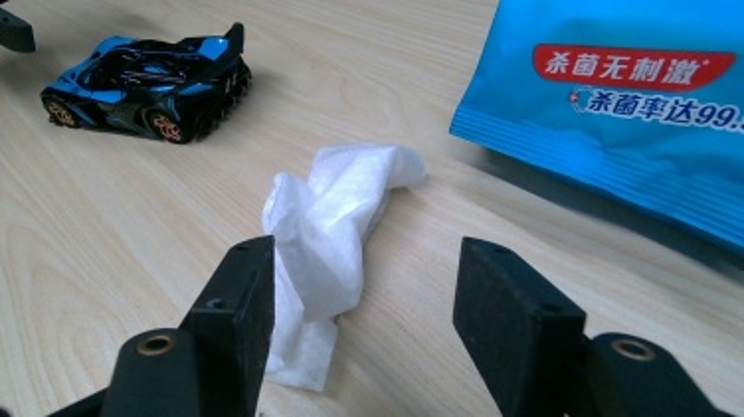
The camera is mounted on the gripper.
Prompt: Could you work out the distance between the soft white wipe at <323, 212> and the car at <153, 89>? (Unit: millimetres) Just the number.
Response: 134

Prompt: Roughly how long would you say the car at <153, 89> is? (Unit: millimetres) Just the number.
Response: 127

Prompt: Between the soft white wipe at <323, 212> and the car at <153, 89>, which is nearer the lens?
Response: soft white wipe

